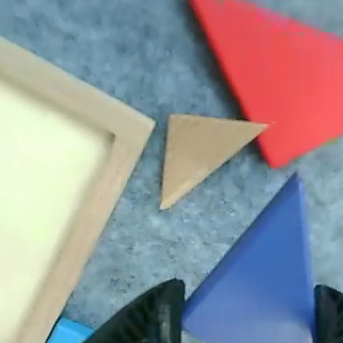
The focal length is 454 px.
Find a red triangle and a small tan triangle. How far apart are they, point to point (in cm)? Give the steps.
Red triangle: at (305, 74), depth ≈ 15.7 cm
Small tan triangle: at (199, 149), depth ≈ 15.7 cm
Gap across the image ≈ 4.5 cm
Depth gap = 15.7 - 15.7 = 0.0 cm
Distance = √(gap across the image² + depth gap²) = √(4.5² + 0.0²) = 4.5 cm
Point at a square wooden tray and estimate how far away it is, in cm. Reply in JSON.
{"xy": [118, 134], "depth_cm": 15.4}
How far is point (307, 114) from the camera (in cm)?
16.0
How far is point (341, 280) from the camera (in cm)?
18.3
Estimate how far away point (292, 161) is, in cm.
17.0
